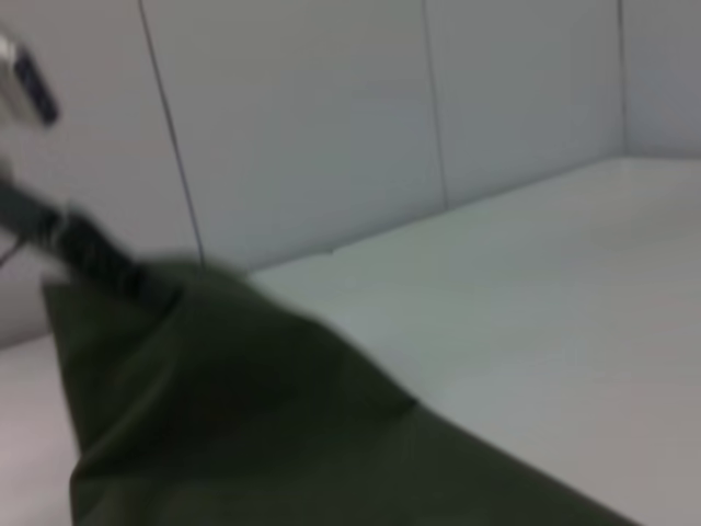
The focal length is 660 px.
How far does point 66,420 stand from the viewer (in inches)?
20.93

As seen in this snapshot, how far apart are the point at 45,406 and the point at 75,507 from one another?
0.641 ft

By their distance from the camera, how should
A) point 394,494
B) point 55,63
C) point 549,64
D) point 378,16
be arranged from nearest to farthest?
point 394,494 < point 55,63 < point 378,16 < point 549,64

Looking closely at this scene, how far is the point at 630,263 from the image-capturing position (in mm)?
663

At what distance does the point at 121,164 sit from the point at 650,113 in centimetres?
84.1

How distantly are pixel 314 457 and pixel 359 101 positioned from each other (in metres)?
0.592

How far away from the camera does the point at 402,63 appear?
0.916m

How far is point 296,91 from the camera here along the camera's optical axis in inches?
33.25

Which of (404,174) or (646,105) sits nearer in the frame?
(404,174)

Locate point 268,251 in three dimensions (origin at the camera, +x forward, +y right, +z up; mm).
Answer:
(871, -116, 19)

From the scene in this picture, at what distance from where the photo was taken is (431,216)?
0.994 metres

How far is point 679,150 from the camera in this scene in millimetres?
1082

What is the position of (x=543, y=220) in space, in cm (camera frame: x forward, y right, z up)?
(86.6, 24.3, 5.9)

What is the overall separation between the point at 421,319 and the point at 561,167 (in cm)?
62.4

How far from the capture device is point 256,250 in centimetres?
86.2

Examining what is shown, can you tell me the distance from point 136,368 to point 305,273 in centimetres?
38.1

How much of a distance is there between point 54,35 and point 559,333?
1.901ft

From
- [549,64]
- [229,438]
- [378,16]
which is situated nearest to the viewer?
[229,438]

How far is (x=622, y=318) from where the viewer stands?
0.542 m

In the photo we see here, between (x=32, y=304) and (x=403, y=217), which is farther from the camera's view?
(x=403, y=217)

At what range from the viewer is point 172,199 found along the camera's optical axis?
2.602 feet

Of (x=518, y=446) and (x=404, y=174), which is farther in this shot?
(x=404, y=174)

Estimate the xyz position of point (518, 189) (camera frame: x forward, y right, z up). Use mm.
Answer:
(1067, 259, 124)
